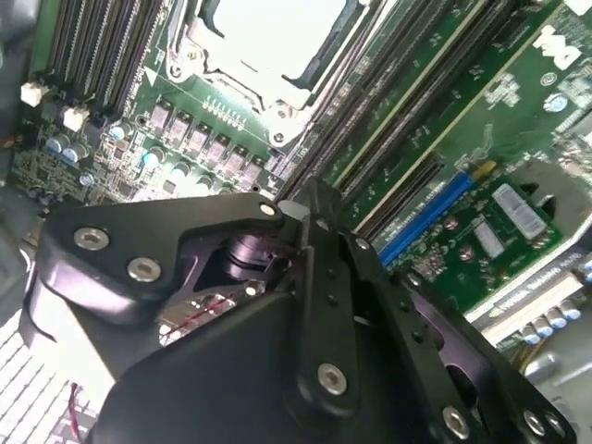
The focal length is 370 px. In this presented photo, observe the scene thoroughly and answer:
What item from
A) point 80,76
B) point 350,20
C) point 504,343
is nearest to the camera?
point 350,20

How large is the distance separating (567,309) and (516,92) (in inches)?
5.34

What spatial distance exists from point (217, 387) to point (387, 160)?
14.4cm

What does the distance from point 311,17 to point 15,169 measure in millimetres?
185

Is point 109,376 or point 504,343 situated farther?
point 504,343

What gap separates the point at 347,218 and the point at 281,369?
13.7cm

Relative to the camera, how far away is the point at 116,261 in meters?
0.072

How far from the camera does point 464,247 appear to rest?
0.154 m

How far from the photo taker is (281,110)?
16.8cm

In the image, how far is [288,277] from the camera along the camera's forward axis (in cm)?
10.2

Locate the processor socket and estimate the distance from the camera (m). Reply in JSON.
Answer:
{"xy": [267, 46], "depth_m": 0.153}

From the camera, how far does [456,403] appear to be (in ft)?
0.235

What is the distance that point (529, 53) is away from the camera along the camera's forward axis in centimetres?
15.1

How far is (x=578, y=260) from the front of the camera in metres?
0.120

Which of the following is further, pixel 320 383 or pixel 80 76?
pixel 80 76

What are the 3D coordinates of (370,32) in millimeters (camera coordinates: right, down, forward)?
(31, -77, 150)

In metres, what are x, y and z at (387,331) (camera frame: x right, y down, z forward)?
(0.023, 0.027, 0.089)

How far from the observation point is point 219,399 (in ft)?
0.198
